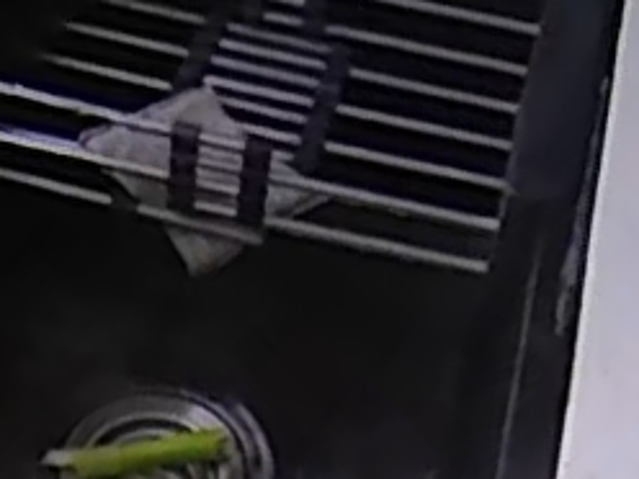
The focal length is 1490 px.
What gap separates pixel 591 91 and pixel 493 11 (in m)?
0.14

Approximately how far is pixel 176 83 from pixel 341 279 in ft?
0.74

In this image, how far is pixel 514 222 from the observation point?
2.689 ft

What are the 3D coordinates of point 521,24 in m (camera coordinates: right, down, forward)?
(0.128, -0.137, 0.961)

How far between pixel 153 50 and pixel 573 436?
0.44m

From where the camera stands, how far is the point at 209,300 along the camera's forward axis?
1.14m

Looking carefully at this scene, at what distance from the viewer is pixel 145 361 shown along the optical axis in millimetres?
1163

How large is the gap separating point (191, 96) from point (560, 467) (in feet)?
1.26

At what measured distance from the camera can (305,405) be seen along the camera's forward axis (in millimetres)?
1173

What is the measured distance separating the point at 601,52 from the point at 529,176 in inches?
4.91

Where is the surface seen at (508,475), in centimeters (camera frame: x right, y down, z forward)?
(8.2, 10.2, 65.1)

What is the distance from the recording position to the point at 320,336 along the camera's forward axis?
1.15 m

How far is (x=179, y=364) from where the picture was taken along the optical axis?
116.9 cm

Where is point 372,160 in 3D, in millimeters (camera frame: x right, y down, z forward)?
(33, -49, 937)

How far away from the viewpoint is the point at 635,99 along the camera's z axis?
0.86m

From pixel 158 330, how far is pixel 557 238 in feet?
1.49

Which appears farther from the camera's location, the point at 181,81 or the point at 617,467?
the point at 181,81

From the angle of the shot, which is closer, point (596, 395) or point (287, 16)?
point (596, 395)

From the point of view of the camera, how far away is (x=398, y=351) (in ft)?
3.77

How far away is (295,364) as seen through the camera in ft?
3.82
